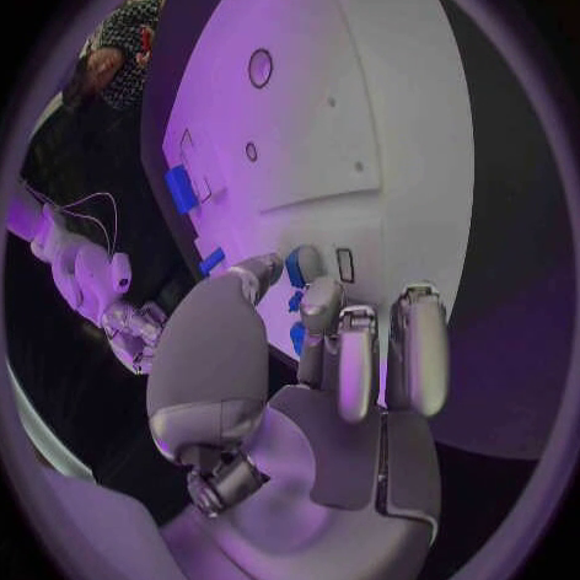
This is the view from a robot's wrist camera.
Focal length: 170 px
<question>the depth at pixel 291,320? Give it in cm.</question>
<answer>The depth is 22.5 cm.</answer>
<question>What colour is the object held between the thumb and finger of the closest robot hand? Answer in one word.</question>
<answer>Blue</answer>
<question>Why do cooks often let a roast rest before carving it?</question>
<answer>Resting lets the juices settle back through the meat so that fewer run out when it's cut.</answer>
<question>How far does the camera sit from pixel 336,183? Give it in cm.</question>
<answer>Close to 8.8 cm.</answer>
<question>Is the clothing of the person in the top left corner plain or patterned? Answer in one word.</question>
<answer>Patterned</answer>
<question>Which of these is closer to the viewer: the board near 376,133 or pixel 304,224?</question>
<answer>That's the board near 376,133.</answer>
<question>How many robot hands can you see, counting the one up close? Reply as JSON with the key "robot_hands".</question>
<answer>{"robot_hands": 2}</answer>
